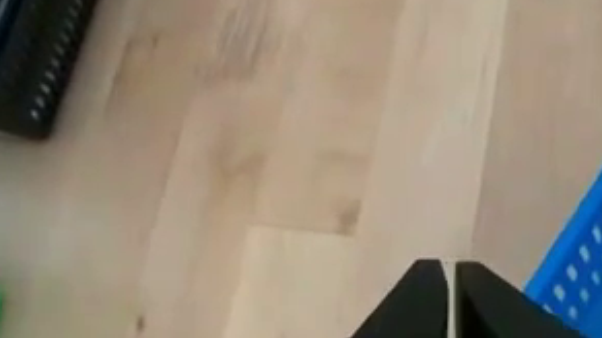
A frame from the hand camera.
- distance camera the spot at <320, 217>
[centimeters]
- 27.4 cm
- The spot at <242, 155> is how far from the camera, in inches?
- 11.8 in
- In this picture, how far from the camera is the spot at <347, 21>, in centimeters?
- 30.2 cm
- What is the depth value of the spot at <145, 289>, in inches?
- 11.6 in
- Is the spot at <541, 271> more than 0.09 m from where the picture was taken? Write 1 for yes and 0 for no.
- 1
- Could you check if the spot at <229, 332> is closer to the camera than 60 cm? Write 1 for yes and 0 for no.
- 1
